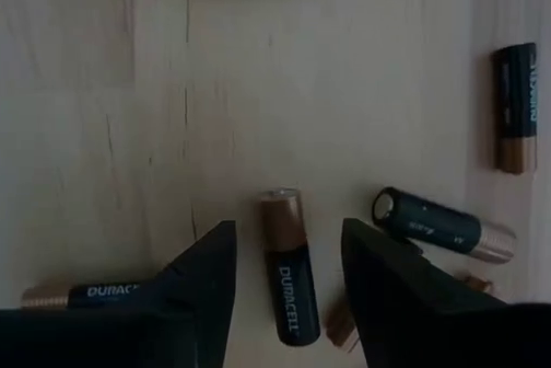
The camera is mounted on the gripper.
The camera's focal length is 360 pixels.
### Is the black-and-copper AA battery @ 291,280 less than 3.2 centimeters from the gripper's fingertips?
Yes

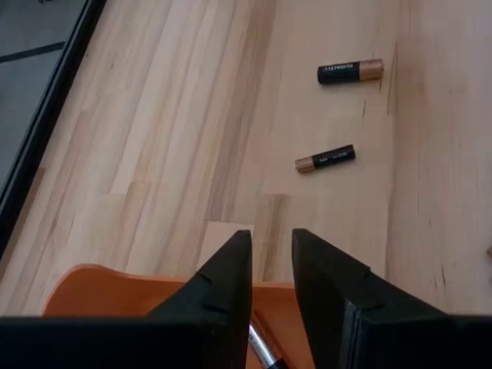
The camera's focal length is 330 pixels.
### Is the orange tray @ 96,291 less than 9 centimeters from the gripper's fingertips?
No

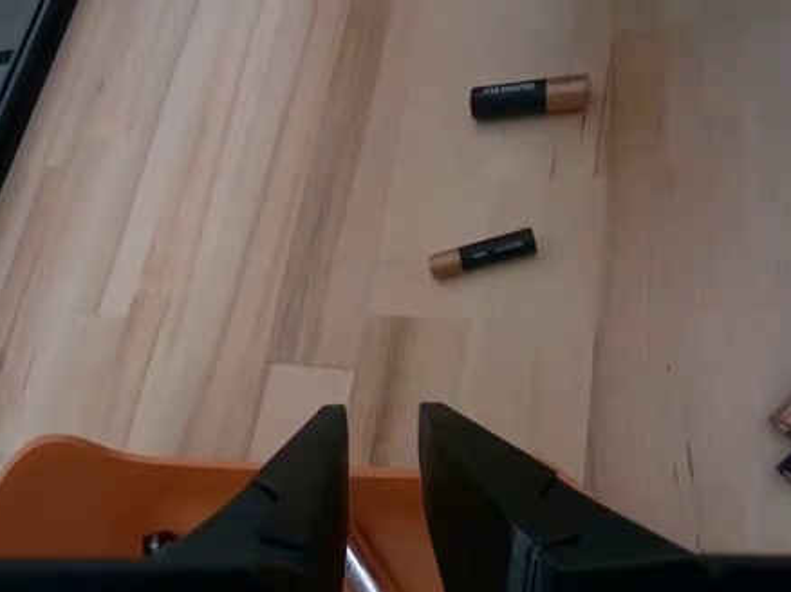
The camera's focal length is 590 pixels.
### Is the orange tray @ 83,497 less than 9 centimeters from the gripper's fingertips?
No

